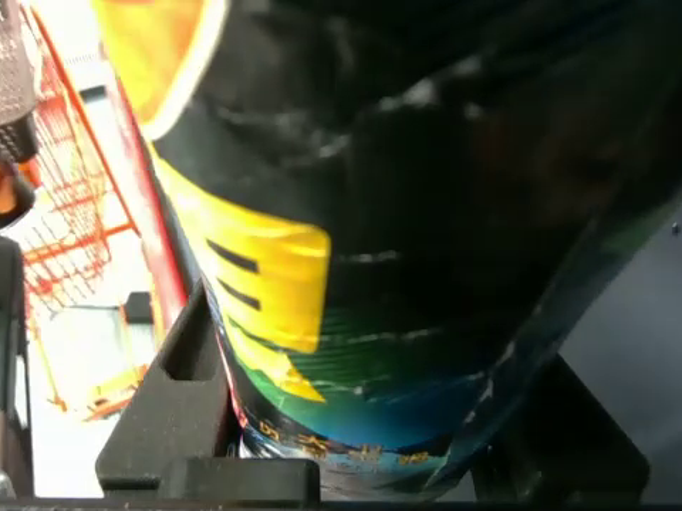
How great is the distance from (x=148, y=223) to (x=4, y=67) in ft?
1.59

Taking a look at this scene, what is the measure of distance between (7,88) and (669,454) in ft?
2.53

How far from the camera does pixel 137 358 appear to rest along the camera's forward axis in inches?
50.49

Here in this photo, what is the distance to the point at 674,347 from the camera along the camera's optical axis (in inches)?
11.17

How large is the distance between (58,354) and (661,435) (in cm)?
137.8

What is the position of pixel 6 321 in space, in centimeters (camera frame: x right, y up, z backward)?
(-30.5, -6.0, -40.2)

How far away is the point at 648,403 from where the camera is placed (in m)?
0.26

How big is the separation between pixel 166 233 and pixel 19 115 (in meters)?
0.38

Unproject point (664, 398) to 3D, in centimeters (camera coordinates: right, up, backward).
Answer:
(17.6, -7.8, -26.4)

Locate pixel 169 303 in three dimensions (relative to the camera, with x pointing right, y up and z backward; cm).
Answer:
(-11.7, -3.3, -31.1)

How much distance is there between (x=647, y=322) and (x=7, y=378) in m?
0.48

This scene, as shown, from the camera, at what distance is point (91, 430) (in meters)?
1.12

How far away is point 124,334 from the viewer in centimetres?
132.5

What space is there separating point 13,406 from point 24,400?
19 mm

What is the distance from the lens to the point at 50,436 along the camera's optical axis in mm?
1102

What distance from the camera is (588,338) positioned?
28.8cm

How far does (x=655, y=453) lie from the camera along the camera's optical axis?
9.65 inches

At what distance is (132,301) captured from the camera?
1.38 meters
